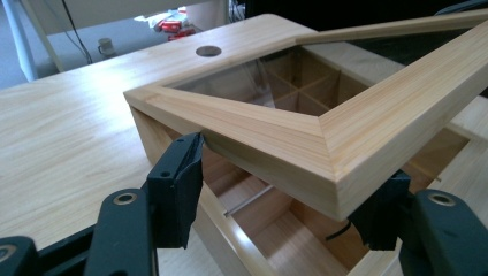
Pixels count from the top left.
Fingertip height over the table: 5 in
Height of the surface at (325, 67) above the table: 3 in
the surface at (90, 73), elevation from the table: 0 in
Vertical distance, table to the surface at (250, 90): 2 in
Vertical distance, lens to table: 9 in
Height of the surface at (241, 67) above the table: 3 in
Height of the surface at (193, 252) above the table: 0 in
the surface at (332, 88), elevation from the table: 2 in
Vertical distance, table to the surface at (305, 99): 3 in
